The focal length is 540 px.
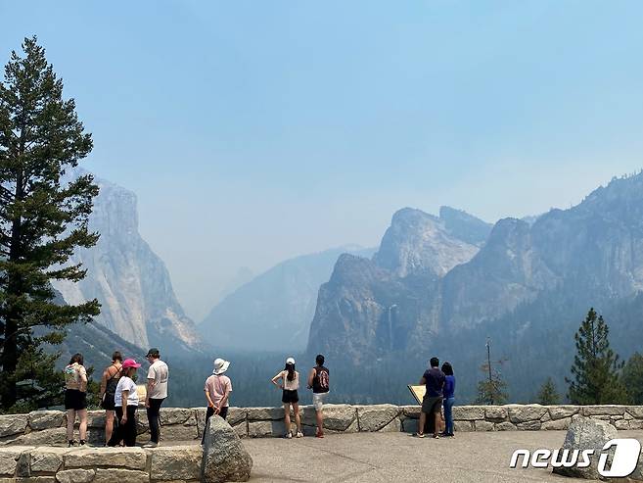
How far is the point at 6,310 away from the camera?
71.6ft

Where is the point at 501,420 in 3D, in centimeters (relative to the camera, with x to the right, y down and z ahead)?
(451, 449, 1352)

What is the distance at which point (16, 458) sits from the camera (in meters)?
8.34

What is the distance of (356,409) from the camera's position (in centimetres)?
1269

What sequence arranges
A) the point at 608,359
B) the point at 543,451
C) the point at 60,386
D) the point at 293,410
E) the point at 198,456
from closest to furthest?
the point at 198,456, the point at 543,451, the point at 293,410, the point at 60,386, the point at 608,359

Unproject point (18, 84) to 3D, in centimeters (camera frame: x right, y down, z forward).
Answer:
(-1402, -723, 2497)

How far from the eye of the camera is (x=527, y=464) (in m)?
9.50

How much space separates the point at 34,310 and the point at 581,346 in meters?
41.5

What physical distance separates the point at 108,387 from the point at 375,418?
5.99 metres

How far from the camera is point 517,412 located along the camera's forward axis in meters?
13.7

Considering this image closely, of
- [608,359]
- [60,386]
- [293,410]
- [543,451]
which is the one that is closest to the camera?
[543,451]

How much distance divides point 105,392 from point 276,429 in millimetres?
3747

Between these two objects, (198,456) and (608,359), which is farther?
(608,359)

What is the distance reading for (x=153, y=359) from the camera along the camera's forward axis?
1057 cm

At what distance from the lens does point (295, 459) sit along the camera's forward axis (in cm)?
964

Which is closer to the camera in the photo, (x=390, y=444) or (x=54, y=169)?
(x=390, y=444)

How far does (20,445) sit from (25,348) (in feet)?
42.6

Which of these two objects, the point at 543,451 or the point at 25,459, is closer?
the point at 25,459

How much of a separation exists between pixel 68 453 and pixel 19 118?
2120 centimetres

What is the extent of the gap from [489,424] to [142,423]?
8.22m

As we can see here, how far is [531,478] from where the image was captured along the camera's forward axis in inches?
335

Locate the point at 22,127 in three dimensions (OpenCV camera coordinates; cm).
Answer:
(-1363, -518, 2467)

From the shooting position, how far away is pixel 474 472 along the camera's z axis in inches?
344
